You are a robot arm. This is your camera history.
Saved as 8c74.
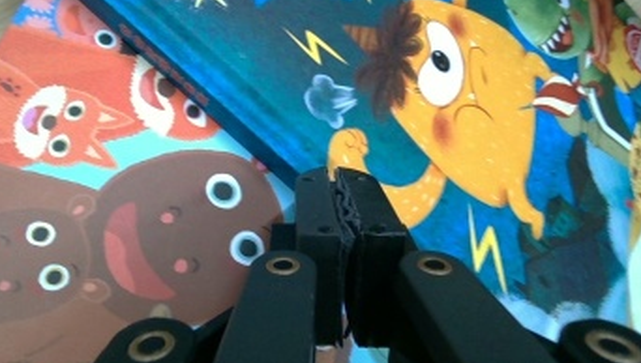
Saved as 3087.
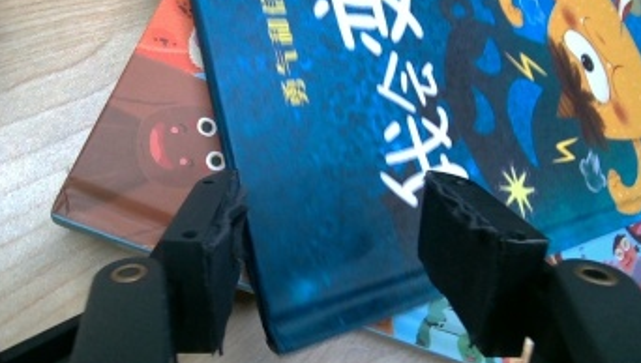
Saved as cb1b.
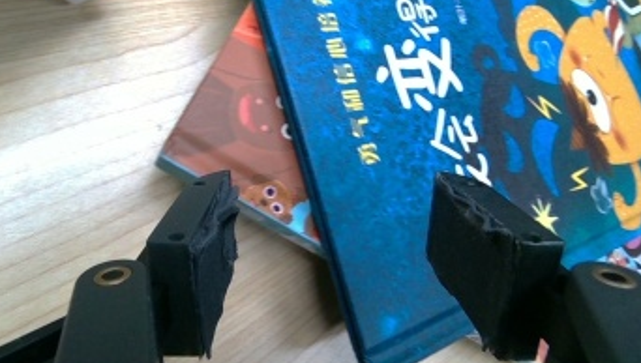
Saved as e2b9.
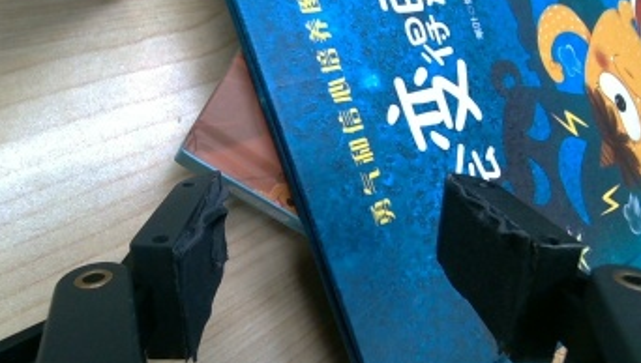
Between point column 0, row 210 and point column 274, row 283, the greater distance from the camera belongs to point column 274, row 283.
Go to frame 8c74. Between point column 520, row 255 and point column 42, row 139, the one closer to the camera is point column 42, row 139.
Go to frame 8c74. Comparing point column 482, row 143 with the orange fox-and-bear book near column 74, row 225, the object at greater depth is point column 482, row 143.
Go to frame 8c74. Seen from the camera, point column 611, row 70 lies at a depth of twenty centimetres.
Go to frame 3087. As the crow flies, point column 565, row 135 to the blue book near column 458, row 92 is six centimetres.
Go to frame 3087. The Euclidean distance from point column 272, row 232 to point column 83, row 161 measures five centimetres.
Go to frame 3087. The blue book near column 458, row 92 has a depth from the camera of fourteen centimetres.
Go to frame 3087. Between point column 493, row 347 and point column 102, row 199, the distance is nine centimetres.
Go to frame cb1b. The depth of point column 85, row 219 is twelve centimetres.
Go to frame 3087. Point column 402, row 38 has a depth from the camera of fourteen centimetres.
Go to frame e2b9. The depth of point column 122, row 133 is twelve centimetres.
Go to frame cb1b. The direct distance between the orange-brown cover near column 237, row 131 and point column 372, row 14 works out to seven centimetres.
